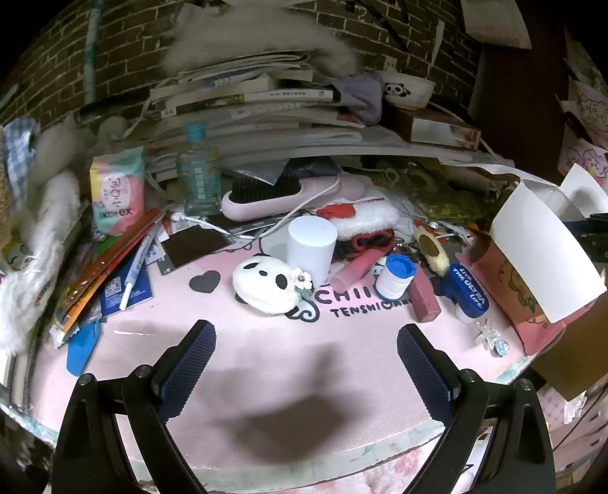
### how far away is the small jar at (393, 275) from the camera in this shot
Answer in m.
It's roughly 0.184 m from the lens.

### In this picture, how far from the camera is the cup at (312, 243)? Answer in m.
Roughly 0.173 m from the viewpoint.

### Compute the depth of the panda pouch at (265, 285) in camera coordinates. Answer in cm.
16.7 cm.

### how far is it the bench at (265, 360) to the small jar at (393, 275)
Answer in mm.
The distance is about 121 mm.

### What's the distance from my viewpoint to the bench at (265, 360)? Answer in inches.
The bench at (265, 360) sits about 6.1 in away.

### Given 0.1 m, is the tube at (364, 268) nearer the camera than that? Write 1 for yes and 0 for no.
0

